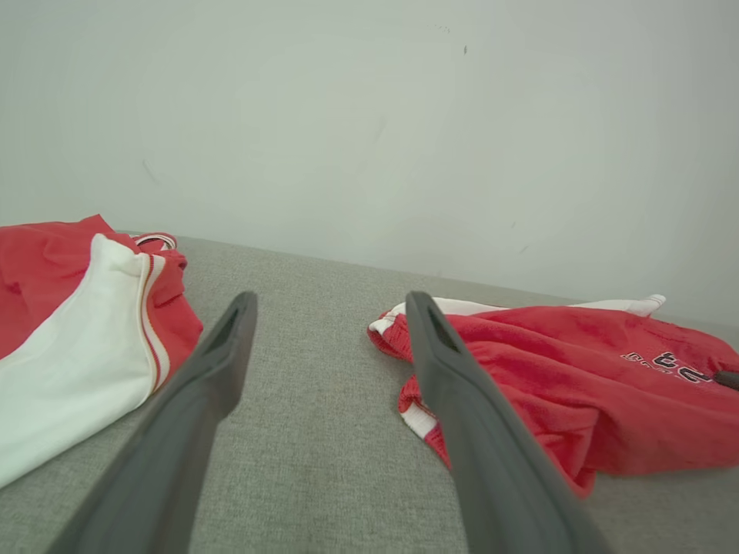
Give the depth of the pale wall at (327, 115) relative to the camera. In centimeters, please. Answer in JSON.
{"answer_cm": 47.4}
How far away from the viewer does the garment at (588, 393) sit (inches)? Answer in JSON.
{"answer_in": 8.1}
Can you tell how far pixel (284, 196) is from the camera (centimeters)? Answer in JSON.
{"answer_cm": 51.5}
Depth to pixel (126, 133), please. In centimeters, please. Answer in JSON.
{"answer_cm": 45.6}
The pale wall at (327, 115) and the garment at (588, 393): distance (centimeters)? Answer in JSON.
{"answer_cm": 41.3}
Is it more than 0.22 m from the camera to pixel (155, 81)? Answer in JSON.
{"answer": true}
